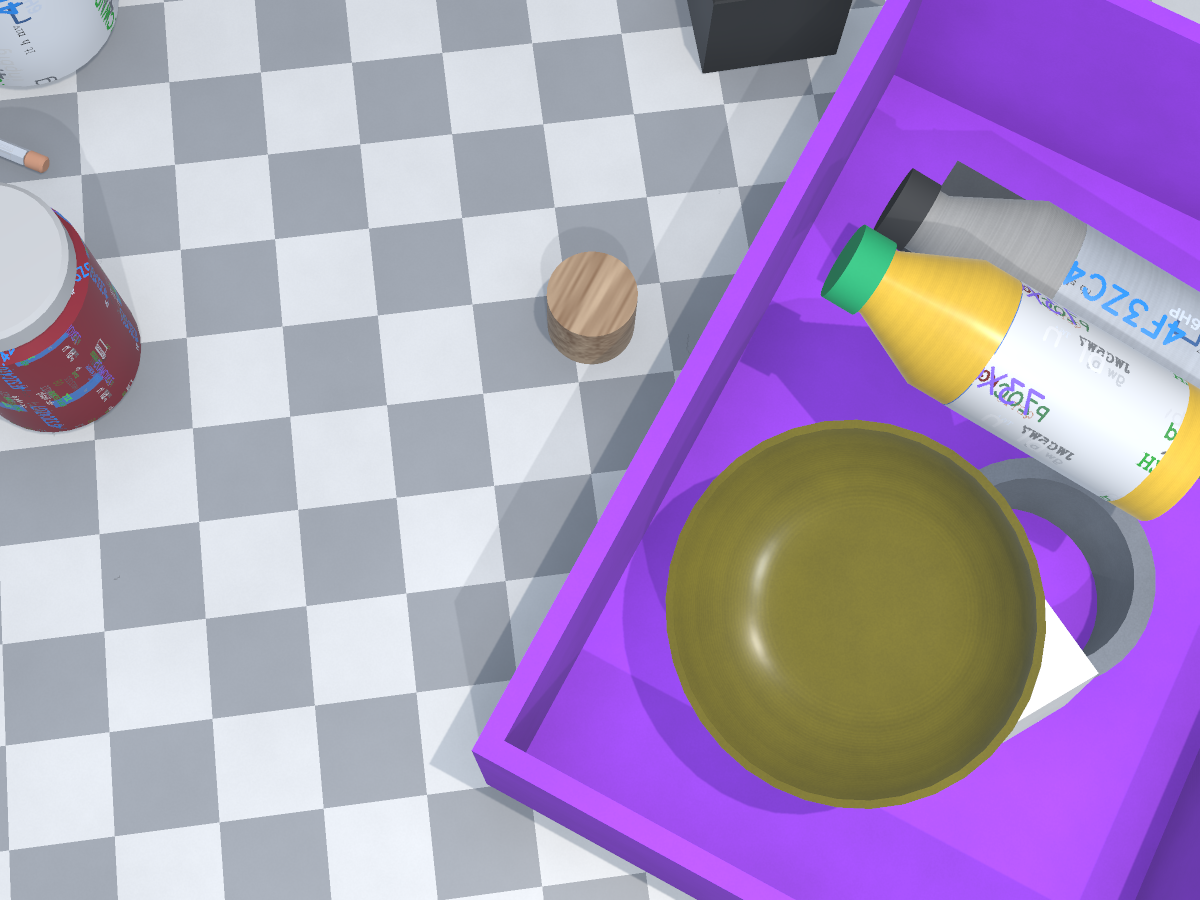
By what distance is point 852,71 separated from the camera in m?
0.648

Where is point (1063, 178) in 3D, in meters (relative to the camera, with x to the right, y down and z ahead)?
(0.211, -0.124, 0.766)

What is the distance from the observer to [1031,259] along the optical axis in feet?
2.072

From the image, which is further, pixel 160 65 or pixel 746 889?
pixel 160 65

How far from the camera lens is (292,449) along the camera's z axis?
724mm

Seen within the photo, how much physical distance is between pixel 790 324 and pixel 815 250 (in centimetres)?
3.8

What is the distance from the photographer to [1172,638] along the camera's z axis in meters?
0.706

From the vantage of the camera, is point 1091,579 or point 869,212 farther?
point 869,212

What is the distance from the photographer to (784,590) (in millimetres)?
630

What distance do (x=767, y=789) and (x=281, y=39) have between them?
40.5 centimetres

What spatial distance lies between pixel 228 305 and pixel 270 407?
52 millimetres

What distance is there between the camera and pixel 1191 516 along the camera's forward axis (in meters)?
0.721

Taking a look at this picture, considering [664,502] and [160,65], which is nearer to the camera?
[664,502]

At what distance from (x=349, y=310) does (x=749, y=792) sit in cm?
27.1

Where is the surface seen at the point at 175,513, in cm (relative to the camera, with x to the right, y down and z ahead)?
(-18.1, 2.7, 71.5)

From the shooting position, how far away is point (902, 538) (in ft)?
2.012

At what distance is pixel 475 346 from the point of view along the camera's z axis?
0.740 metres
